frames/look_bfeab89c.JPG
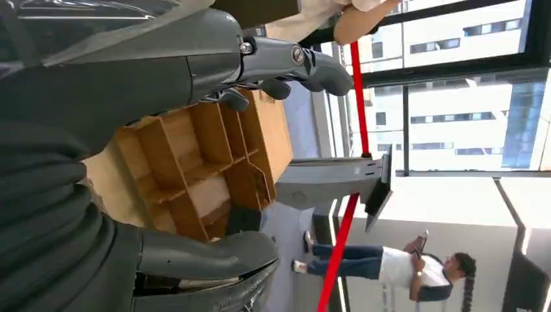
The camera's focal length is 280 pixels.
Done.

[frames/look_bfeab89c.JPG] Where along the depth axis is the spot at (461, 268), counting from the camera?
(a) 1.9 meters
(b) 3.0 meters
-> (a) 1.9 meters
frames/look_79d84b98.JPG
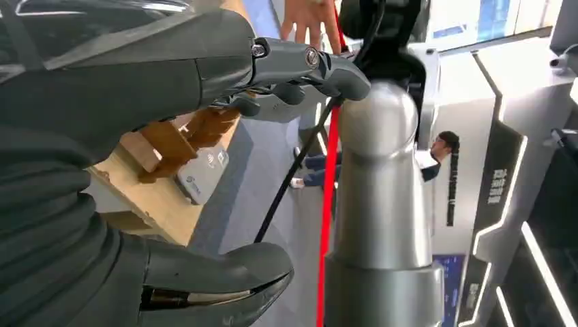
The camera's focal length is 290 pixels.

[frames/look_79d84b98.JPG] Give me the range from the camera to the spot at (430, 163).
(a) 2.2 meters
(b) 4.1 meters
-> (a) 2.2 meters
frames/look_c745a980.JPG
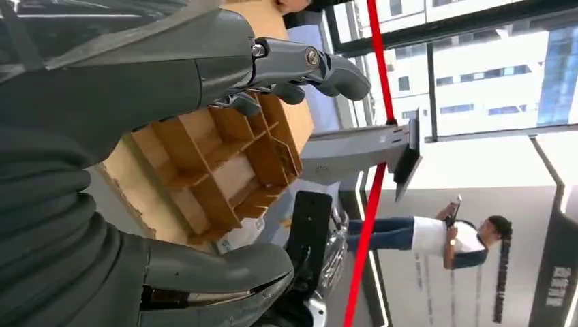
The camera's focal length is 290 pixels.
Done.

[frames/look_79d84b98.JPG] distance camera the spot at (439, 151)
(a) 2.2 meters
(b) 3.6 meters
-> (a) 2.2 meters
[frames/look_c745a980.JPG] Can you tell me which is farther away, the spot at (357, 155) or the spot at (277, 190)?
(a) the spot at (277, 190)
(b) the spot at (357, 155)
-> (b) the spot at (357, 155)
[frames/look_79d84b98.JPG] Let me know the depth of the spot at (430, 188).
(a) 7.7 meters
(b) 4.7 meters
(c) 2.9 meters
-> (c) 2.9 meters
